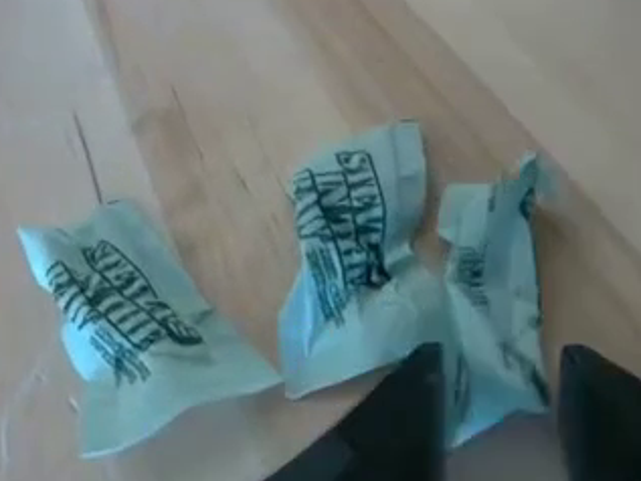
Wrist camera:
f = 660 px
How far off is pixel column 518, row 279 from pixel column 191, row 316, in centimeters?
5.9 centimeters

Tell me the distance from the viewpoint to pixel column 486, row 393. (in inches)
3.9 inches

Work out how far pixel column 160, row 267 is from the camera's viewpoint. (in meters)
0.133 meters

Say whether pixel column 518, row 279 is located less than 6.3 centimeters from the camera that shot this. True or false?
false

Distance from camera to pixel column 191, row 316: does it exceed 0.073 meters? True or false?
true

